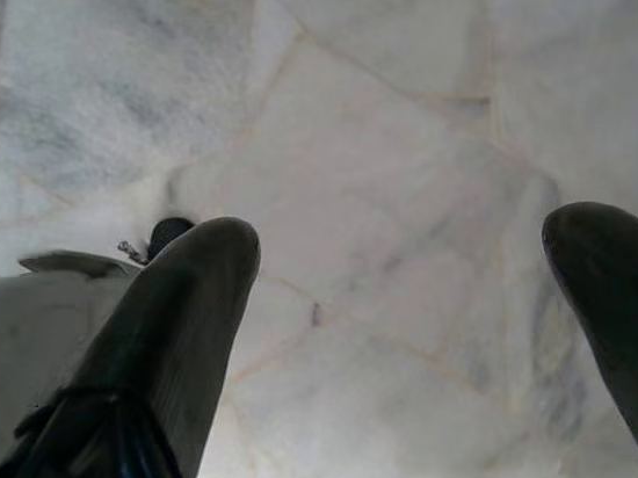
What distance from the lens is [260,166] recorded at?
0.628 m

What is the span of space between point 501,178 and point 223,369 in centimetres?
64.9

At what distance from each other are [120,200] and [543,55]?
624 mm

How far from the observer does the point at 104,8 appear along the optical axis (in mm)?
608

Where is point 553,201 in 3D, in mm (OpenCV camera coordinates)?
(339, -54, 660)

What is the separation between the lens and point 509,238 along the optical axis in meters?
0.656

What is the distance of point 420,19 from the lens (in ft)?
2.098

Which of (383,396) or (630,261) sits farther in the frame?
(383,396)

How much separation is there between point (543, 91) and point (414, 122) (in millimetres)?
200

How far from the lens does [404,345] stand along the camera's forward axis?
0.652 meters

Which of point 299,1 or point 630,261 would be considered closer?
point 630,261

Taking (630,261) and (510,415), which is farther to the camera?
(510,415)

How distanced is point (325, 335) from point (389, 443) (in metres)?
0.180

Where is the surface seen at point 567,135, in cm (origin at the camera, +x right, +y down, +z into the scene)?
(36.2, -15.1, 66.4)

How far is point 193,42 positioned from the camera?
0.616 meters

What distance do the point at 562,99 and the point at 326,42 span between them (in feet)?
1.150

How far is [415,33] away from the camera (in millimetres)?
639

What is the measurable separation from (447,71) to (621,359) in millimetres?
636

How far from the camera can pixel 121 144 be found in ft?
2.022

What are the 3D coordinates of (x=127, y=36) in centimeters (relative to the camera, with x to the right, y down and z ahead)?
(-24.8, -26.2, 61.1)

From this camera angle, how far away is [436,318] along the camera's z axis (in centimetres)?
65.3
